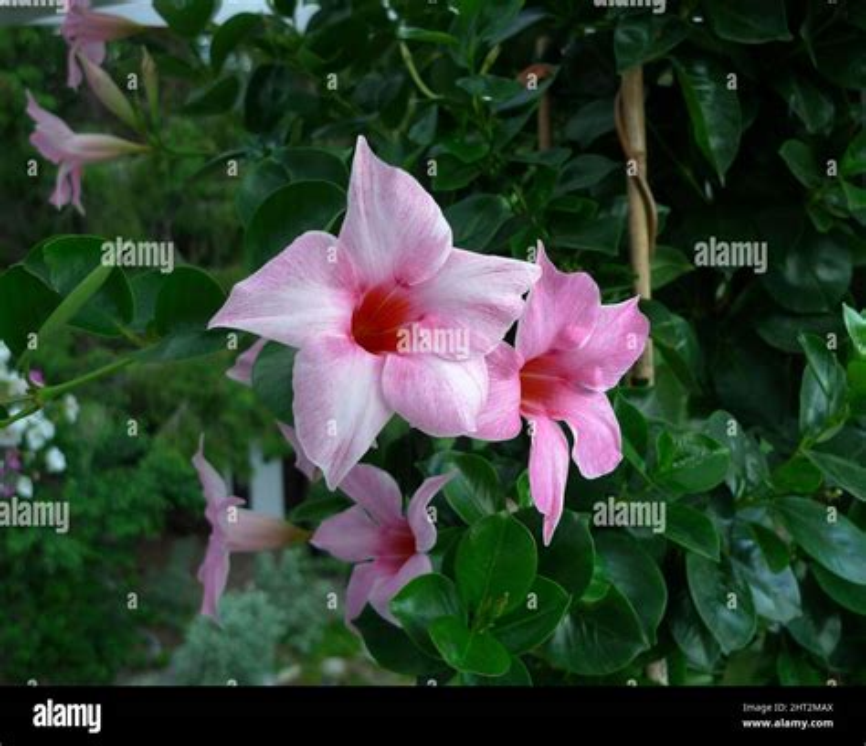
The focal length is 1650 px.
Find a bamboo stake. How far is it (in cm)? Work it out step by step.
Position in the image: (638, 196)
Opposite edges: (631, 68), (649, 383)
Apparent size = sqrt((649 - 631)^2 + (383 - 68)^2) = 316 px
True size ≈ 11.7 cm
Depth = focal length * true size / apparent size = 1650 * 11.7 / 316 = 61.1 cm
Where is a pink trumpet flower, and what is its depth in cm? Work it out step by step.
Position in the image: (382, 317)
Opposite edges: (327, 485), (430, 196)
Apparent size = sqrt((430 - 327)^2 + (485 - 196)^2) = 307 px
True size ≈ 8.0 cm
Depth = focal length * true size / apparent size = 1650 * 8.0 / 307 = 43.0 cm
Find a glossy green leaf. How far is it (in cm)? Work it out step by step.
Position in the image: (496, 565)
Opposite edges: (490, 617), (503, 516)
Apparent size = sqrt((503 - 490)^2 + (617 - 516)^2) = 102 px
True size ≈ 3.0 cm
Depth = focal length * true size / apparent size = 1650 * 3.0 / 102 = 48.5 cm
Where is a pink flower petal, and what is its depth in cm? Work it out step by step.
Position in the image: (337, 404)
Opposite edges: (337, 337), (337, 485)
Apparent size = 485 - 337 = 148 px
True size ≈ 3.8 cm
Depth = focal length * true size / apparent size = 1650 * 3.8 / 148 = 42.4 cm
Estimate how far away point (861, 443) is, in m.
0.62
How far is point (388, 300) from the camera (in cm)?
45.0
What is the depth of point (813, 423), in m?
0.59
